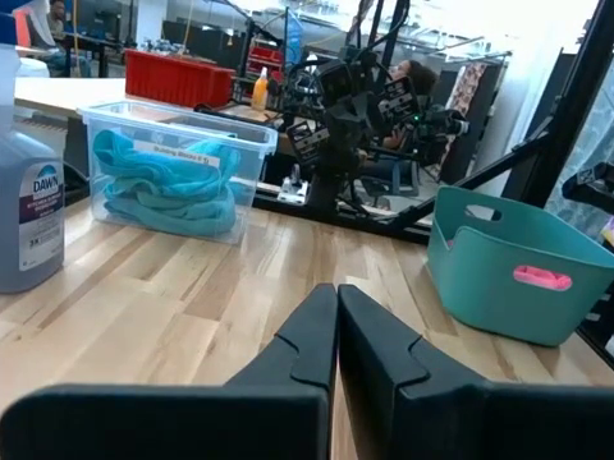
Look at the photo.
Seen from the camera, which is farther off, the spot at pixel [331, 291] or the spot at pixel [518, 378]? spot at pixel [518, 378]
So how far away from us is the spot at pixel [384, 311] in this picture in centimeters? Number only. 8.7
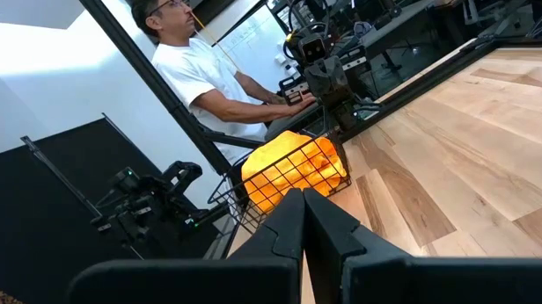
Seen from the camera, which is farther off, the spot at pixel [248, 26] or the spot at pixel [534, 99]? spot at pixel [248, 26]
So how far away from us is the spot at pixel [455, 150] in this picture in centimeters? Number only. 42.1
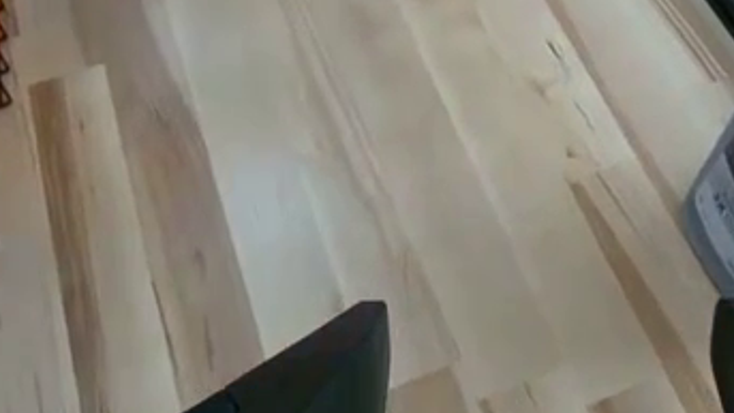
So how far away from us is the spot at pixel [484, 125] in this picture in centimeters? Number only. 39.6
